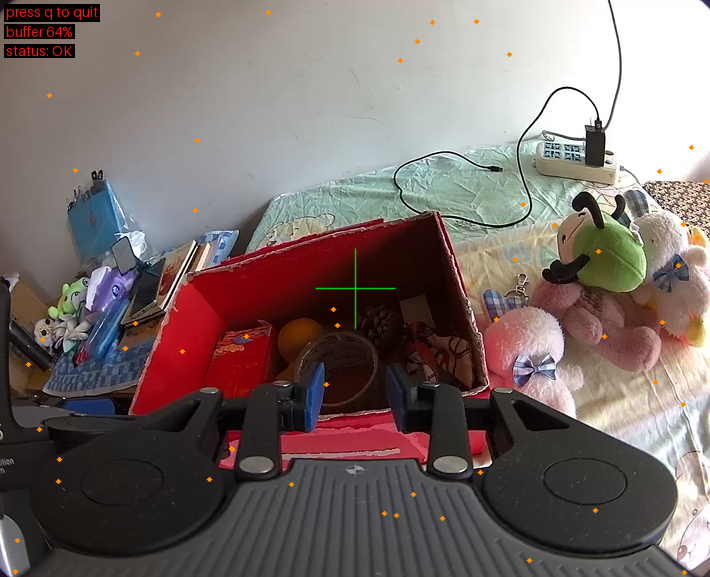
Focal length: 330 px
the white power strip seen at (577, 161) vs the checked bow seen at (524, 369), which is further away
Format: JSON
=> {"estimate": "white power strip"}
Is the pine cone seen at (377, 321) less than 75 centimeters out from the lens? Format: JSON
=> {"estimate": true}
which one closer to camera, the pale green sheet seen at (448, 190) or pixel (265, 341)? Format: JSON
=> {"estimate": "pixel (265, 341)"}
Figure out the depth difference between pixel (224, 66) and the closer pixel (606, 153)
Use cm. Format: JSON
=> {"estimate_cm": 7.7}
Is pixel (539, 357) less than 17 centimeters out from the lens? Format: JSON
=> {"estimate": false}
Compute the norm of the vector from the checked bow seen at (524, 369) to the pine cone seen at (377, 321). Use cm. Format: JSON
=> {"estimate_cm": 15.0}
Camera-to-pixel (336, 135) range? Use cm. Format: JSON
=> {"estimate_cm": 65.0}
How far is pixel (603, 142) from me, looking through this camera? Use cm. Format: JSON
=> {"estimate_cm": 40.4}
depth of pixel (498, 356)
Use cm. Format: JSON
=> {"estimate_cm": 25.9}
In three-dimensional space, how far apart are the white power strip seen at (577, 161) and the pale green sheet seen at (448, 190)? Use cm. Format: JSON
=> {"estimate_cm": 25.5}
